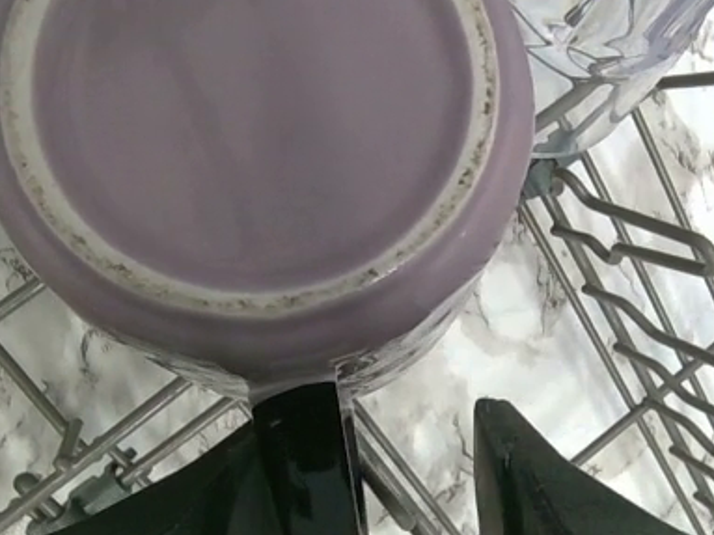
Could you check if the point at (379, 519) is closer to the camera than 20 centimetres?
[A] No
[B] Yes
A
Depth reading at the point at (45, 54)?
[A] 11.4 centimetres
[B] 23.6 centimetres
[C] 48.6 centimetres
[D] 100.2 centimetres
A
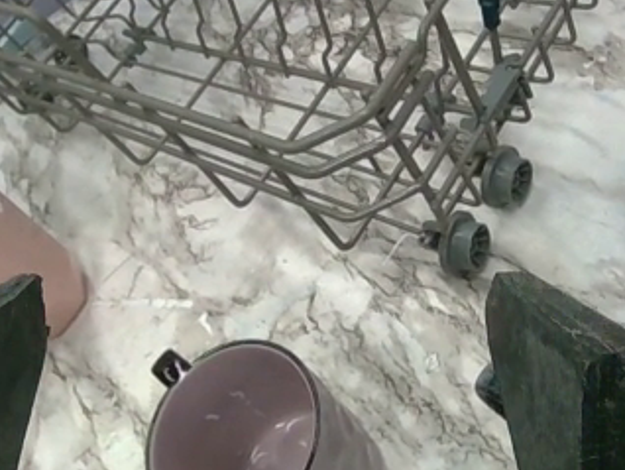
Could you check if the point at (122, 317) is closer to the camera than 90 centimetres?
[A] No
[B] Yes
B
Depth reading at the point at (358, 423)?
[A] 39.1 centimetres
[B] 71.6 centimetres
A
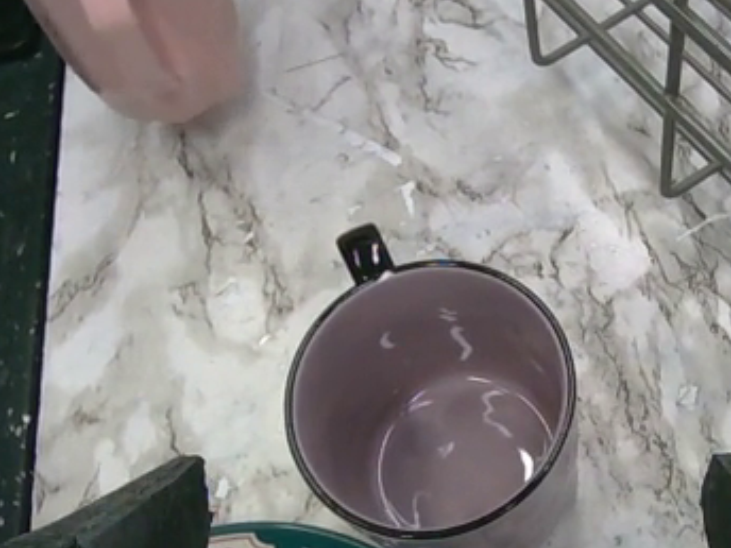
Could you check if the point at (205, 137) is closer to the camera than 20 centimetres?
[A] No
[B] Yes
A
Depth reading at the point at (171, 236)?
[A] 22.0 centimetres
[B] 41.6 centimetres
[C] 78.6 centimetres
B
